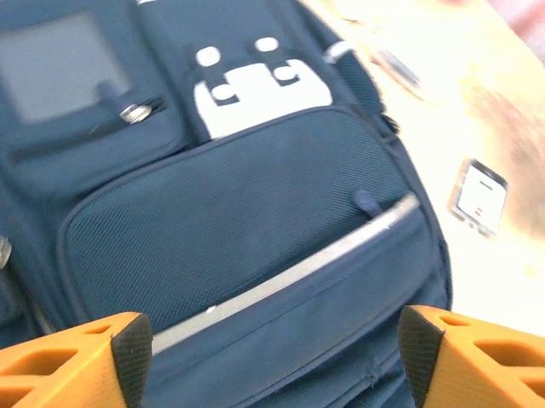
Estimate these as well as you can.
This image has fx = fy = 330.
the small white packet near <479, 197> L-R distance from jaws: Right 0.241 metres
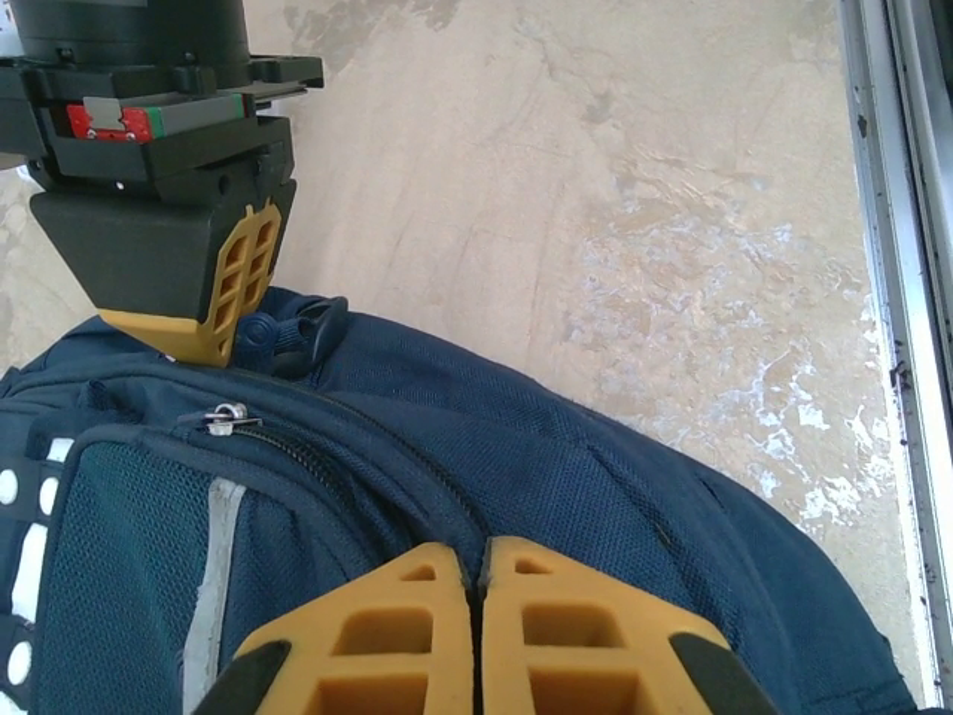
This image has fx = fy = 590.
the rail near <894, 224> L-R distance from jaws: Right 0.189 metres
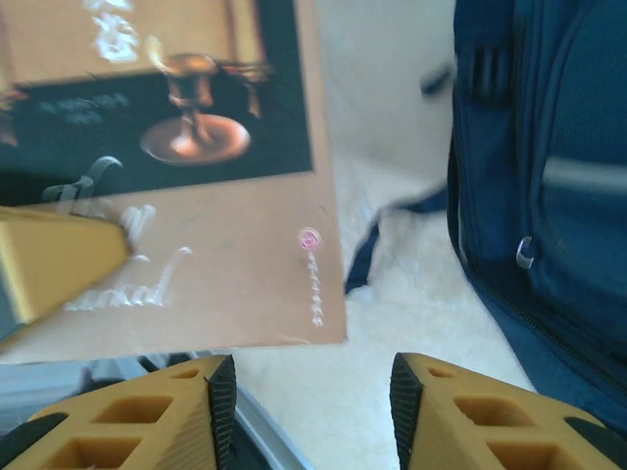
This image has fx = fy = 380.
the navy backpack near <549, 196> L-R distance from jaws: Right 0.116 metres
